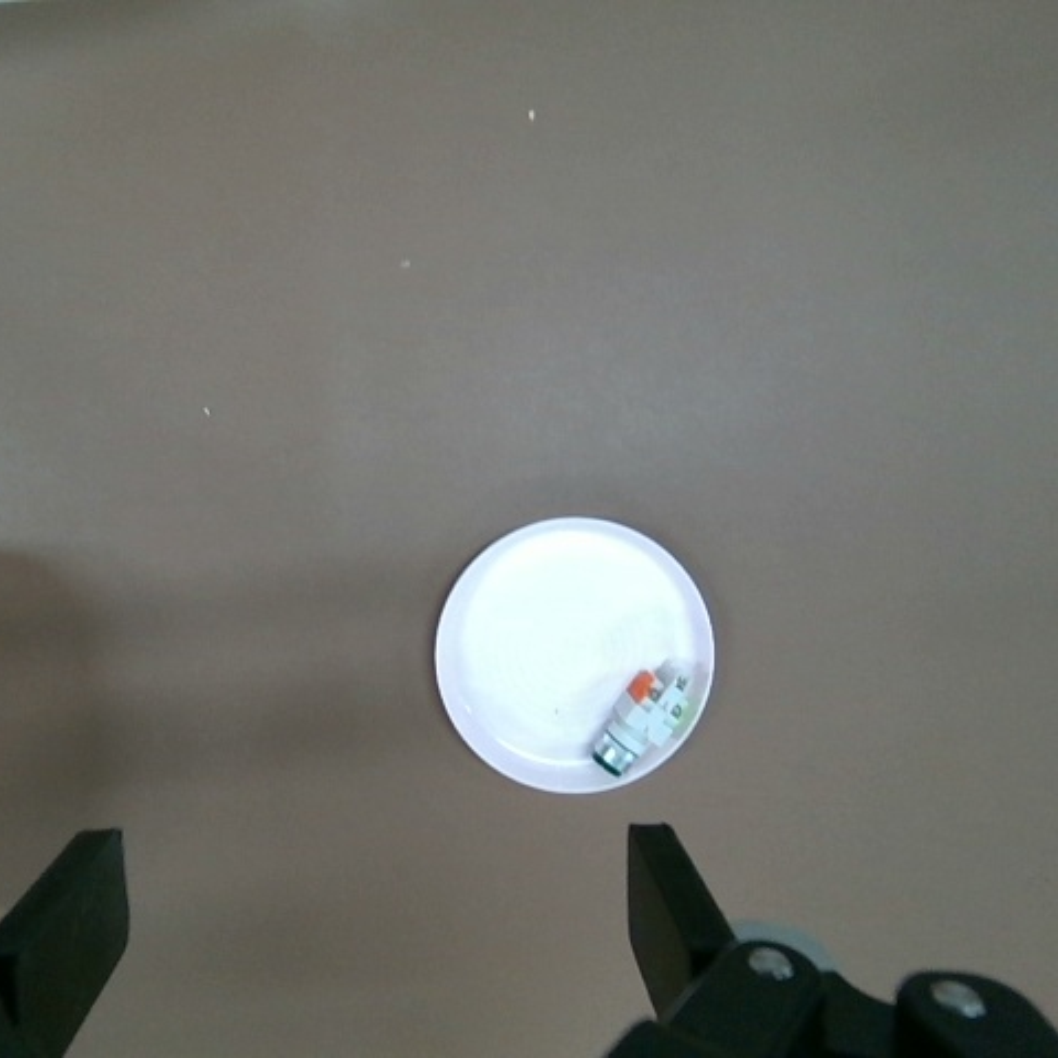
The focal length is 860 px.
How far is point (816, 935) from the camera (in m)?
0.591
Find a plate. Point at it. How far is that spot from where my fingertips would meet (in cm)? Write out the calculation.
Where the fingertips would meet: pixel (376, 843), depth ≈ 16.4 cm
Plate: pixel (571, 605), depth ≈ 58.1 cm
Ahead = object depth - fingertip depth = 58.1 - 16.4 = 41.7 cm
Right of the fingertips ≈ 10.6 cm
Down from the fingertips ≈ -1.0 cm
Distance = √(ahead² + right² + down²) = √(41.7² + 10.6² + (-1.0)²) = 43.0 cm
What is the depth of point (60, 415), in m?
0.589
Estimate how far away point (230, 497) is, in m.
0.588
